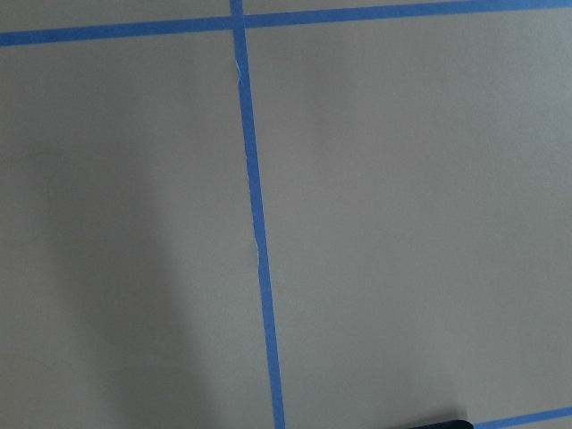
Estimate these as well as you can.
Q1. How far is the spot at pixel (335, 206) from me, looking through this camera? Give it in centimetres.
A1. 36.6 cm.

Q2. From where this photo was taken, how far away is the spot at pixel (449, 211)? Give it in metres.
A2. 0.378 m.

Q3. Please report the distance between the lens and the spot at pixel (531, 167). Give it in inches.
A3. 15.0 in.

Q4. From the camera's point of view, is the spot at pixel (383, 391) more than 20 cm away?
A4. Yes.

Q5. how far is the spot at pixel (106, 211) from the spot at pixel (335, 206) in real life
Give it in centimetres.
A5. 19.5 cm.

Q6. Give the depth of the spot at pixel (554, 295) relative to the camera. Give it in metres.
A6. 0.404 m.

